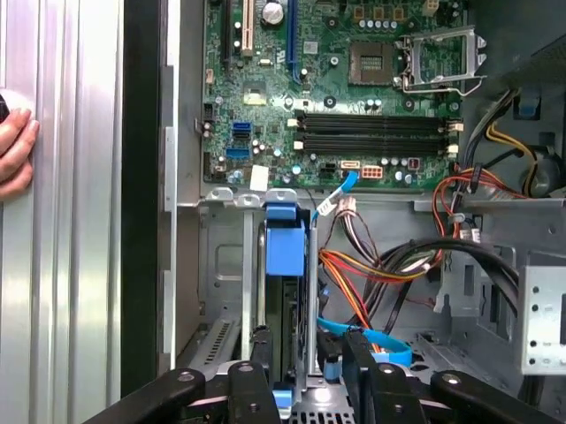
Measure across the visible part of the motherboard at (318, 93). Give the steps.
Real size ≈ 24.2 cm
Endpoints: (205, 92), (460, 96)
Size in the image = sqrt((460 - 205)^2 + (96 - 92)^2) = 255 px
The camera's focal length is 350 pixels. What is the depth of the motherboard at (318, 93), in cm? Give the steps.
Distance = focal length * real size / size in the image = 350 * 24.2 / 255 = 33.2 cm
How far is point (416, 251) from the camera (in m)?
0.292
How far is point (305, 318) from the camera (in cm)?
20.7
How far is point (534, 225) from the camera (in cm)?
22.9
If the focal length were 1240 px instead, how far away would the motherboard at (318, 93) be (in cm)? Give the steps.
Distance = focal length * real size / size in the image = 1240 * 24.2 / 255 = 117.7 cm
